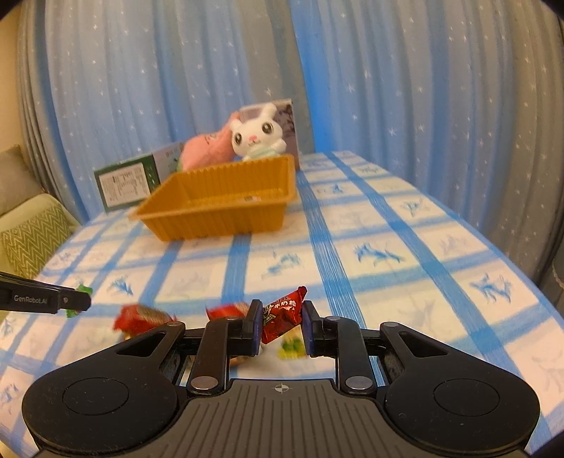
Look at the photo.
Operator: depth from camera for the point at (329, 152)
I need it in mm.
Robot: 863 millimetres.
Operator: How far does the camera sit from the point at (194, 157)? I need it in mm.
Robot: 629 millimetres.
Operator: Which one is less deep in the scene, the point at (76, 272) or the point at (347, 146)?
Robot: The point at (76, 272).
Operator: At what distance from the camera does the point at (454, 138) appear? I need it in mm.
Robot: 727 millimetres.
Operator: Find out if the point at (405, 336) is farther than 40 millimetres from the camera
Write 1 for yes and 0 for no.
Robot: 1
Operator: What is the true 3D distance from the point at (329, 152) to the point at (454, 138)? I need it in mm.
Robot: 467 millimetres.
